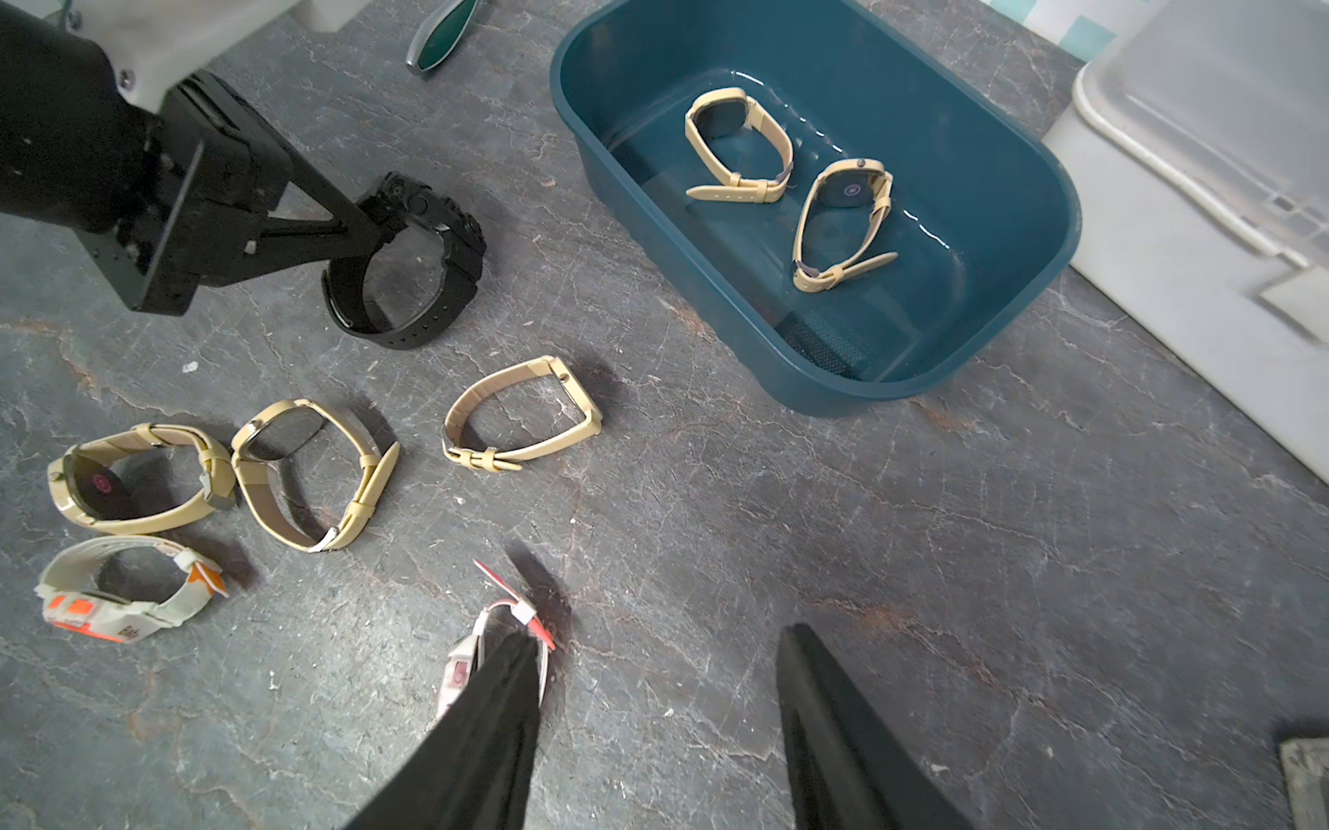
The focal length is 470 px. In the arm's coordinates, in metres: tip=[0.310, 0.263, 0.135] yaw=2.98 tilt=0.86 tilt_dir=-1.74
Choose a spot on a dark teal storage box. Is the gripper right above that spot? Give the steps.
Dark teal storage box: at (980, 229)
Where the gripper would land: (656, 638)
Gap right in the picture ≈ 0.172 m
Gap up in the picture ≈ 0.188 m
Picture right, in the arm's axes = (cos(yaw), sin(yaw)) = (cos(2.98), sin(2.98)) = (-0.987, 0.161)
Picture up, in the arm's axes = (-sin(yaw), cos(yaw)) = (-0.161, -0.987)
Move = gap right · picture right + gap up · picture up = 0.172 · (-0.987, 0.161) + 0.188 · (-0.161, -0.987) = (-0.200, -0.158) m
Target = tip + move = (0.310, 0.263) + (-0.200, -0.158) = (0.110, 0.105) m
Length of the move = √((-0.200)² + (-0.158)²) = 0.255 m
Lined up (within 0.02 m)? 0.255 ≥ 0.02, so no
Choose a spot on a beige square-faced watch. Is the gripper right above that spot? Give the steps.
Beige square-faced watch: at (491, 459)
Where the gripper would land: (656, 638)
Gap right in the picture ≈ -0.078 m
Gap up in the picture ≈ 0.071 m
Picture right, in the arm's axes = (cos(yaw), sin(yaw)) = (cos(2.98), sin(2.98)) = (-0.987, 0.161)
Picture up, in the arm's axes = (-sin(yaw), cos(yaw)) = (-0.161, -0.987)
Move = gap right · picture right + gap up · picture up = -0.078 · (-0.987, 0.161) + 0.071 · (-0.161, -0.987) = (0.066, -0.083) m
Target = tip + move = (0.310, 0.263) + (0.066, -0.083) = (0.376, 0.180) m
Length of the move = √(0.066² + (-0.083)²) = 0.106 m
Lined up (within 0.02 m)? 0.106 ≥ 0.02, so no
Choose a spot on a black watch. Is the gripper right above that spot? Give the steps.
Black watch: at (399, 203)
Where the gripper would land: (656, 638)
Gap right in the picture ≈ -0.130 m
Gap up in the picture ≈ 0.184 m
Picture right, in the arm's axes = (cos(yaw), sin(yaw)) = (cos(2.98), sin(2.98)) = (-0.987, 0.161)
Picture up, in the arm's axes = (-sin(yaw), cos(yaw)) = (-0.161, -0.987)
Move = gap right · picture right + gap up · picture up = -0.130 · (-0.987, 0.161) + 0.184 · (-0.161, -0.987) = (0.099, -0.203) m
Target = tip + move = (0.310, 0.263) + (0.099, -0.203) = (0.409, 0.060) m
Length of the move = √(0.099² + (-0.203)²) = 0.226 m
Lined up (within 0.02 m)? 0.226 ≥ 0.02, so no
